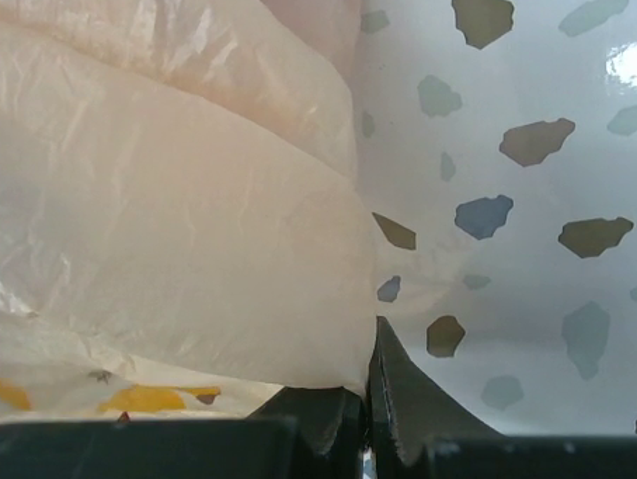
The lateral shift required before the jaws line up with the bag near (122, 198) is 48 millimeters left.
